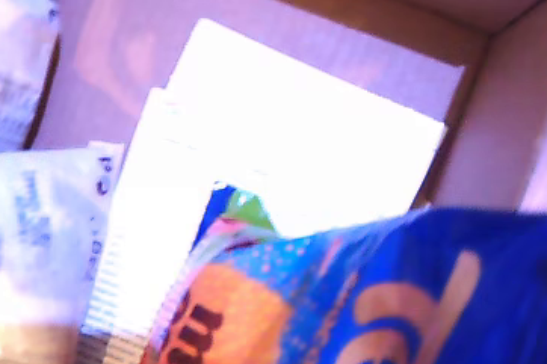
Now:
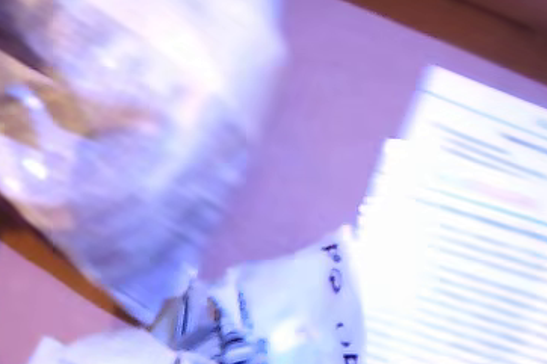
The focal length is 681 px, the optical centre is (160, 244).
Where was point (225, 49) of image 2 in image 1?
out of view
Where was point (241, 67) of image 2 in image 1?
out of view
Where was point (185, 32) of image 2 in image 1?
out of view
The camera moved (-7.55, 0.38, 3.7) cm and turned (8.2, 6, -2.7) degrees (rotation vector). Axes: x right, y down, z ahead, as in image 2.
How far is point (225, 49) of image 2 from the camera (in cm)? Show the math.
In image 1: out of view, so can't triangulate
Depth: about 13.1 cm
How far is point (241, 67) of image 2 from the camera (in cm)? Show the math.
In image 1: out of view, so can't triangulate
Depth: about 13.4 cm
